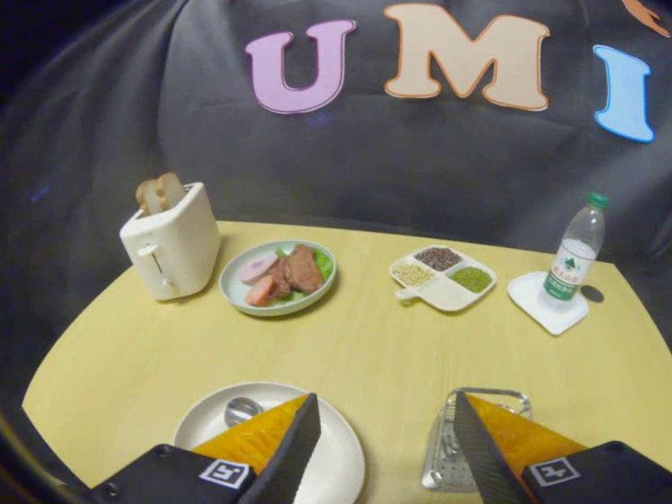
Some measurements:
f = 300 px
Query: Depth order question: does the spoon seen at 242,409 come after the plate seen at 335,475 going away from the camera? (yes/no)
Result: Yes.
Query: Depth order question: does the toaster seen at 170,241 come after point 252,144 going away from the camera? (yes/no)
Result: No.
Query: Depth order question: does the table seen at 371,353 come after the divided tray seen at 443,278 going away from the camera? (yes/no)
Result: No.
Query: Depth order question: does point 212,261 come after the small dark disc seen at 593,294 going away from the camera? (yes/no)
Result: Yes.
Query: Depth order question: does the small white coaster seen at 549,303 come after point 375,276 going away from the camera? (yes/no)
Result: No.
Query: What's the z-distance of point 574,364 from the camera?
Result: 11.3 in.
